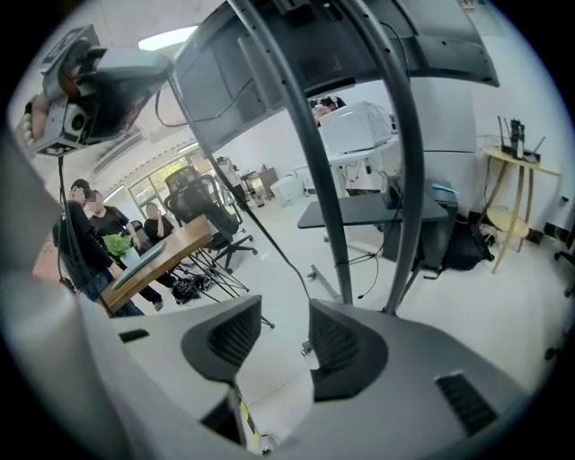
Could you check which is nearer to the camera, point <181, 137> or point <384, 200>? point <384, 200>
As seen in the photo, which lies farther from the camera: point <210, 206> or the poles at <314, 154>? point <210, 206>
